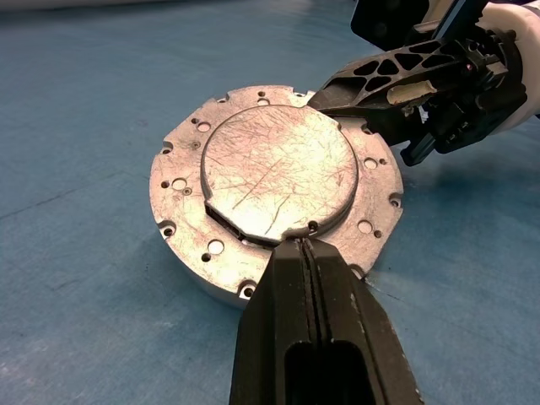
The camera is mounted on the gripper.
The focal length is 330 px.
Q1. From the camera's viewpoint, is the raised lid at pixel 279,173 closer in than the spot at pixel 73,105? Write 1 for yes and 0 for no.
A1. 1

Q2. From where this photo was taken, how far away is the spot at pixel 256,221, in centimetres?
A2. ~10.4 cm.

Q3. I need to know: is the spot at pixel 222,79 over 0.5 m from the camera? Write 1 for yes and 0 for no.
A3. 0

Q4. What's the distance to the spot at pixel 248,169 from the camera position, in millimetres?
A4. ~113 mm.

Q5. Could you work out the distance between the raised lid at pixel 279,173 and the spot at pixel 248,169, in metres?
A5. ~0.011 m.

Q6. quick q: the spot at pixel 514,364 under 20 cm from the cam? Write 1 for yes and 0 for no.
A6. 1

